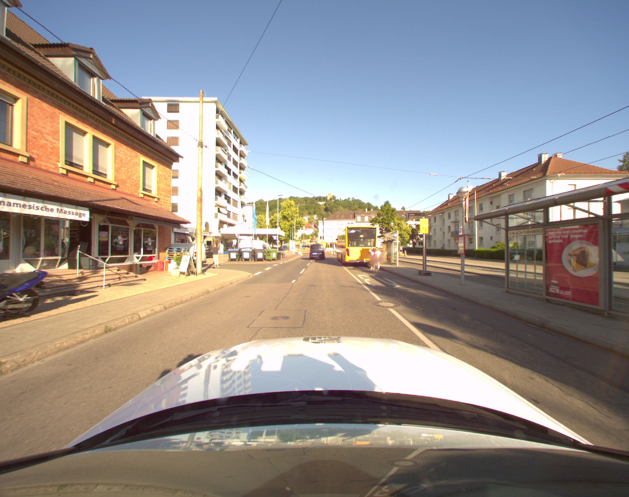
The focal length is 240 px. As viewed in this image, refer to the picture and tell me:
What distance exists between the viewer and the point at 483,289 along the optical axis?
7983 mm

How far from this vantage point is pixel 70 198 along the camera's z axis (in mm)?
8136

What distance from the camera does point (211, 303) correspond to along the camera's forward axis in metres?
6.81

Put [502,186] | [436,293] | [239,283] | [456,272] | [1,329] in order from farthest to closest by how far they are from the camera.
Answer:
1. [502,186]
2. [456,272]
3. [239,283]
4. [436,293]
5. [1,329]

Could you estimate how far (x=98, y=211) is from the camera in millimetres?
10701

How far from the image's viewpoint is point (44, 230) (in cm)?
843

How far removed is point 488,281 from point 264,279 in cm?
1068

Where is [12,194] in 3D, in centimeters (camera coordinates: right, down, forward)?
(-948, -160, 729)

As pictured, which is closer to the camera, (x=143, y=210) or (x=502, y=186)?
(x=143, y=210)

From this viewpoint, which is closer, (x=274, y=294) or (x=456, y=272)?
(x=274, y=294)

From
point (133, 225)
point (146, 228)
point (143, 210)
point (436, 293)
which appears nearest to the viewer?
point (436, 293)

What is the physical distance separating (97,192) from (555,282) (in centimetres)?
1636

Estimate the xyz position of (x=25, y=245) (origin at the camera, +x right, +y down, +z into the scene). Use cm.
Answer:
(-1002, -6, 803)

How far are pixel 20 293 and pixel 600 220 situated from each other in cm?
1205

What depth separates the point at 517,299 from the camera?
21.1 ft

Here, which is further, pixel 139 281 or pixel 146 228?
pixel 146 228

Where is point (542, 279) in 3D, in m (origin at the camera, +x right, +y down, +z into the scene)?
(5.84, 0.83, 6.15)

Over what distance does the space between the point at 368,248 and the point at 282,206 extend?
47433 millimetres

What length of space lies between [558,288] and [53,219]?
16.2m

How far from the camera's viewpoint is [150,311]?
5.77m

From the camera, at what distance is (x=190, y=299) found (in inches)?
295

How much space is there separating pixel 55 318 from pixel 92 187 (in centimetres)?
825

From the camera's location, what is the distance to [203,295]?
8293mm
